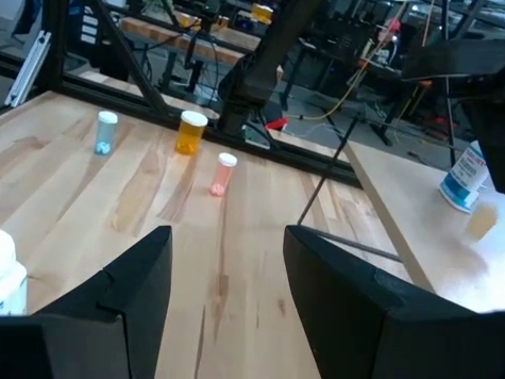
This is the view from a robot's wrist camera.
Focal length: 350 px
Q: How far in front of the end effector tip, along its axis, is the small vial @ [225, 165] in millimeters? Roughly is fine. Don't use digits.
A: three hundred eighty-five millimetres
Q: gripper axis vs the small vial @ [225, 165]: inside 50 millimetres? Write 1 for yes and 0 for no.
A: 0
